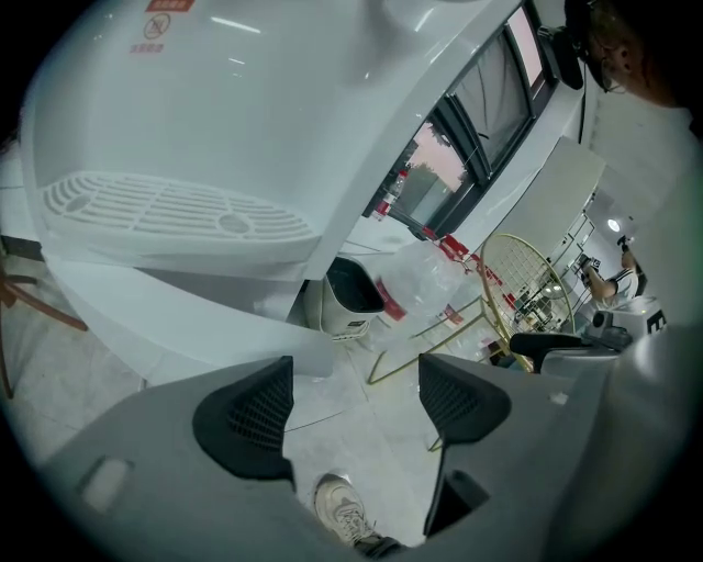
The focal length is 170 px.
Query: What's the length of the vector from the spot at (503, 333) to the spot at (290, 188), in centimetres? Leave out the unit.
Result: 53.4
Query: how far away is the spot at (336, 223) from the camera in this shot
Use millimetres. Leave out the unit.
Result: 134
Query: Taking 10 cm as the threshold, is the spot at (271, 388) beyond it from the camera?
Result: no
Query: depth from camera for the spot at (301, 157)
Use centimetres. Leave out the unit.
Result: 10.1
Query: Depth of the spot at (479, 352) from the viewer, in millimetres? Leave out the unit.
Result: 884
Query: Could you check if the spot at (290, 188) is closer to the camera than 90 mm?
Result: no
